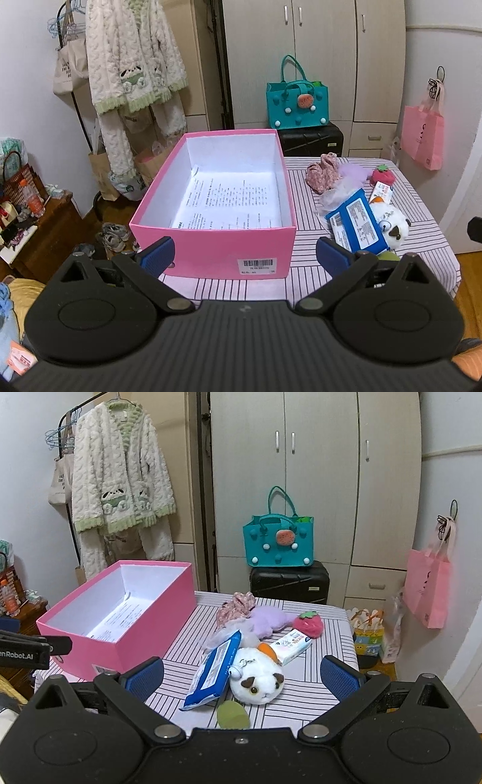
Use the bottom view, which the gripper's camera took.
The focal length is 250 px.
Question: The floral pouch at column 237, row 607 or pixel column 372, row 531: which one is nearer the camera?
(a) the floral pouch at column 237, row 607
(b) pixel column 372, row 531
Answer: a

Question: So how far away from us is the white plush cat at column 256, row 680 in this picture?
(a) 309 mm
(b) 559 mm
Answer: a

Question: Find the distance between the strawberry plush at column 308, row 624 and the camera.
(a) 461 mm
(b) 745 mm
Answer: a

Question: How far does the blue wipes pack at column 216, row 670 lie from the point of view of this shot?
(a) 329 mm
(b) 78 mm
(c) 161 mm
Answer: a

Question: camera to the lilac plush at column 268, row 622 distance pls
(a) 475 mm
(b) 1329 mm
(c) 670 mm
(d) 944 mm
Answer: a

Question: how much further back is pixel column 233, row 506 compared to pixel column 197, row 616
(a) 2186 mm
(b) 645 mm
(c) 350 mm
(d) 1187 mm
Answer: b

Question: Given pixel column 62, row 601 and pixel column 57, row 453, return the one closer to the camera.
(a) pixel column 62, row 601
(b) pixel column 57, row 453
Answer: a

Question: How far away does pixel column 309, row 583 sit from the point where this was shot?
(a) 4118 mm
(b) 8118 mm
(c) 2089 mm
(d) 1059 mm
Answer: d

